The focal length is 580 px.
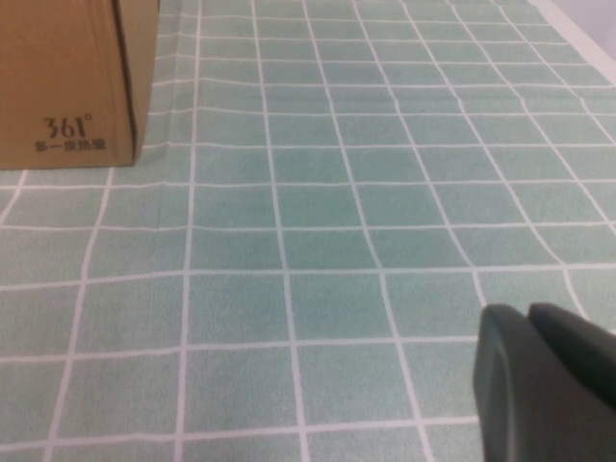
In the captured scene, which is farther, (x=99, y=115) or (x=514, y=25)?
(x=514, y=25)

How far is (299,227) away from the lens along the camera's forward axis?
13.20 inches

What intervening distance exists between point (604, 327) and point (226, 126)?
0.861 feet

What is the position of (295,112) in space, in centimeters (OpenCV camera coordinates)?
(-0.8, -9.6, 42.5)

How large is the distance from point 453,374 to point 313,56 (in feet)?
1.031

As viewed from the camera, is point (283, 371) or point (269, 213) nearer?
point (283, 371)

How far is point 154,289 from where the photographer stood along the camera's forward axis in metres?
0.294

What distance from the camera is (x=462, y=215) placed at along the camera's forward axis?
0.354m

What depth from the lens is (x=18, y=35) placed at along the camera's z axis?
0.290 meters

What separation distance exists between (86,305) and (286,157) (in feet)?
0.530

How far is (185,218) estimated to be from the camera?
333mm

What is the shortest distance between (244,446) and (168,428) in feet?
0.106

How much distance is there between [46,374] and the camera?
0.255m

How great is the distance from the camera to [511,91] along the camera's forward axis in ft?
1.544

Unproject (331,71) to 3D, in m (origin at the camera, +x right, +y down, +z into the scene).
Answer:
(0.021, -0.139, 0.473)

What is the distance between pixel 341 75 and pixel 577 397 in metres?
0.417

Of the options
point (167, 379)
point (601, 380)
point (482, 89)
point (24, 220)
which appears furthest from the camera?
point (482, 89)

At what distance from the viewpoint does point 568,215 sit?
14.28 inches

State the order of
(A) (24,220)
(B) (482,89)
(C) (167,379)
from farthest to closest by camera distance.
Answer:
1. (B) (482,89)
2. (A) (24,220)
3. (C) (167,379)

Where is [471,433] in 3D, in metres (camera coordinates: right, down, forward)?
(0.071, 0.081, 0.251)

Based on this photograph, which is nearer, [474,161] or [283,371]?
[283,371]

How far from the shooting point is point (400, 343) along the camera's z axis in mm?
282

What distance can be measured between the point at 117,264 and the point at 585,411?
0.262 m
